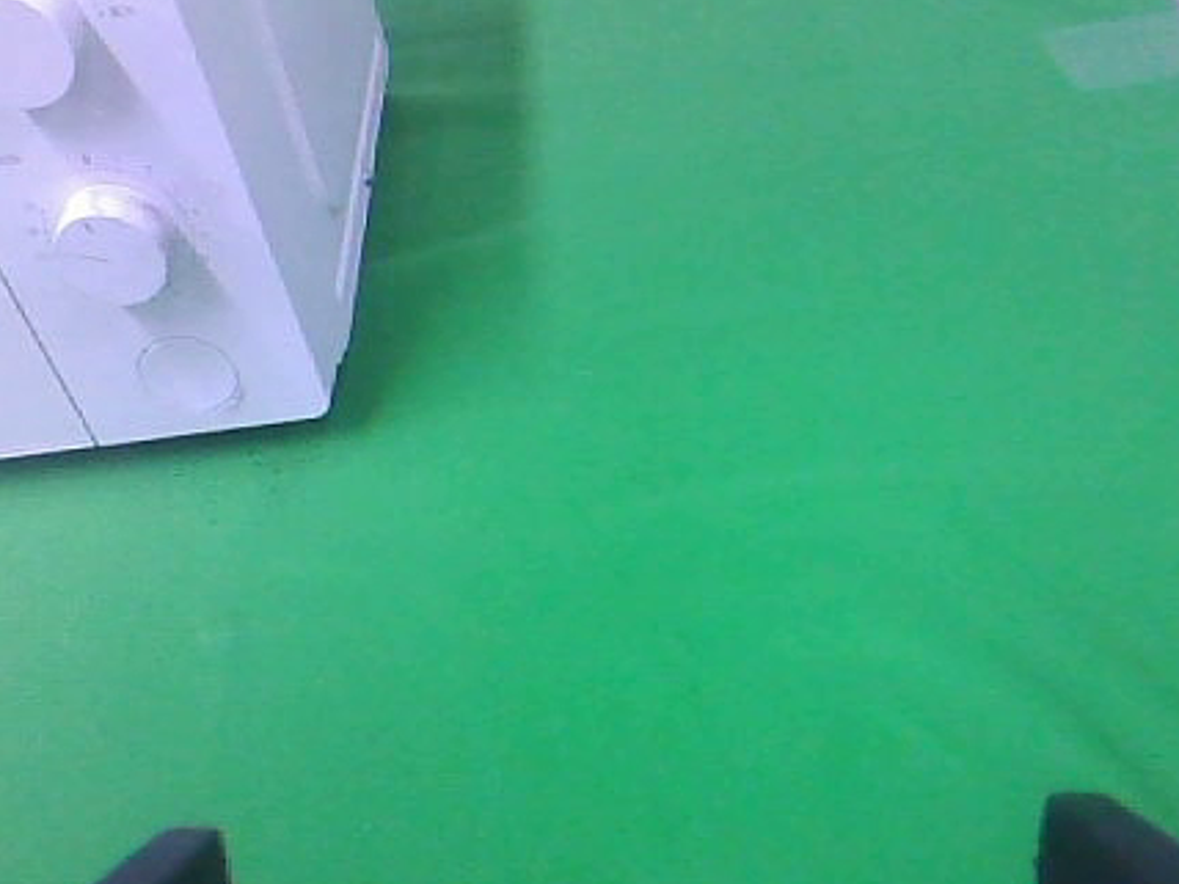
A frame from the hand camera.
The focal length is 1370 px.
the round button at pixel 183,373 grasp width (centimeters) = 3.5
